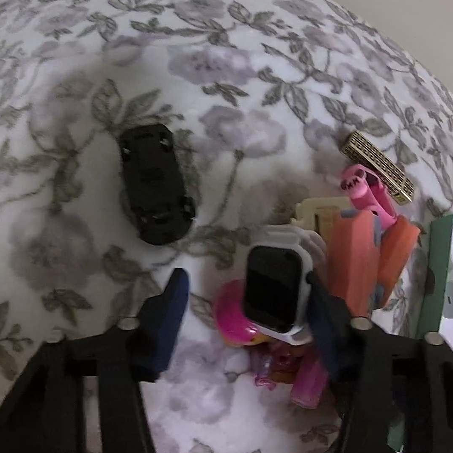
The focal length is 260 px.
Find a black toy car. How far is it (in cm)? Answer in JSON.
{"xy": [156, 183], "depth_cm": 14.4}
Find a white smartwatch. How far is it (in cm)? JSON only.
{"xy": [271, 290], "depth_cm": 10.7}
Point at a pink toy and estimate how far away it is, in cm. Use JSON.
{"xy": [232, 317], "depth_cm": 12.5}
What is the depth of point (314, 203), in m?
0.163
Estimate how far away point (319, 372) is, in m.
0.123
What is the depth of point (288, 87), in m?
0.214
